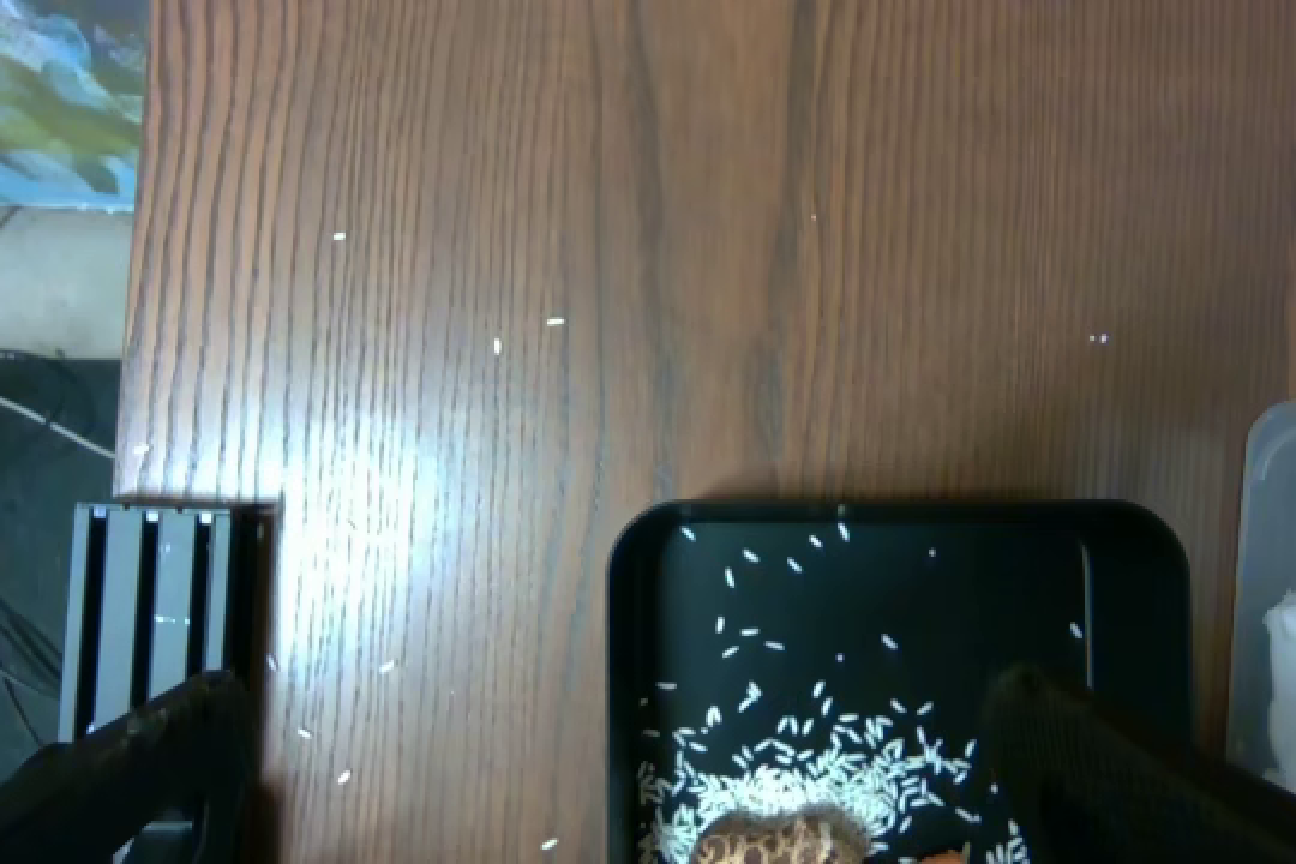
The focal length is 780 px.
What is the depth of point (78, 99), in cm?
80.8
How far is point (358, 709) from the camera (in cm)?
29.5
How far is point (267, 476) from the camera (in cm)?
30.0
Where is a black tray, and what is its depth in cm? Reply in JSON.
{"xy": [975, 579], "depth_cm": 28.6}
